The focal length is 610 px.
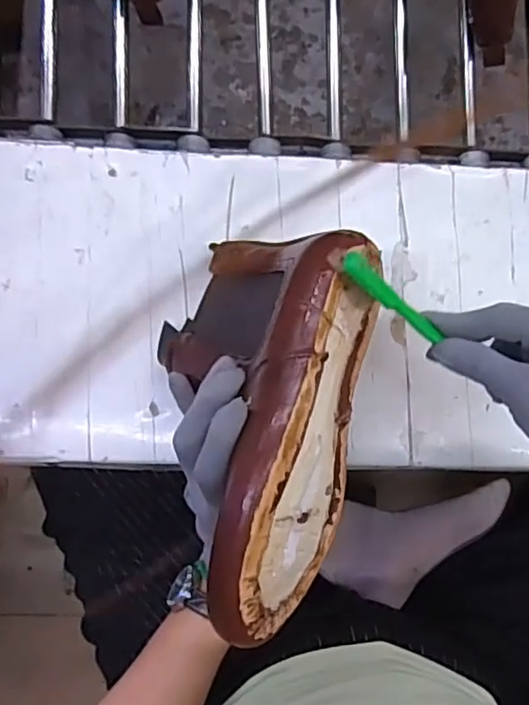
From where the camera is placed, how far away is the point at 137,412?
0.451m

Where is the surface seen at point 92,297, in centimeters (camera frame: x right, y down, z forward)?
(-12.2, -3.9, 46.6)

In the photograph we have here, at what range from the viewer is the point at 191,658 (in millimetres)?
372

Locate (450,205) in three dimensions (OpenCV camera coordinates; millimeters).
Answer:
(145, -113, 461)

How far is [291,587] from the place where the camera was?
0.323m

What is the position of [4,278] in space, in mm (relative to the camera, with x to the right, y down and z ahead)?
(-184, -52, 470)

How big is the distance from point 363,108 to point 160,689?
60.2 centimetres

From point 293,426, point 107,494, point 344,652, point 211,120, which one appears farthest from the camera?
point 211,120

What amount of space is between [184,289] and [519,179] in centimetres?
27.2

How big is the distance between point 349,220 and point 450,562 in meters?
0.361

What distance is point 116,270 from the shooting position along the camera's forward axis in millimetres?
468

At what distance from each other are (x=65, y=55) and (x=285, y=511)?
59.4cm

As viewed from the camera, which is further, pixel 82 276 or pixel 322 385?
pixel 82 276

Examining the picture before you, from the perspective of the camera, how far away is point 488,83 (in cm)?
68.3

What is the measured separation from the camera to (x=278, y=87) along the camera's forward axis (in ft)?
2.272

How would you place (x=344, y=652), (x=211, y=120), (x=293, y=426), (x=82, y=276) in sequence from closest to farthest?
(x=293, y=426), (x=344, y=652), (x=82, y=276), (x=211, y=120)

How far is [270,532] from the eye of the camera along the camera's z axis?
29.9cm

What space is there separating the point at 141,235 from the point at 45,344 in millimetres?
105

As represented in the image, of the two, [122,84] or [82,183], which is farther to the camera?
[122,84]

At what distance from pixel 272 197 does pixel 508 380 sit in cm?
23.4

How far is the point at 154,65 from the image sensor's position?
709 millimetres

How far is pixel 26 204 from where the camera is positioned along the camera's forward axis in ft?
1.553

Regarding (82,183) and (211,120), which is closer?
(82,183)
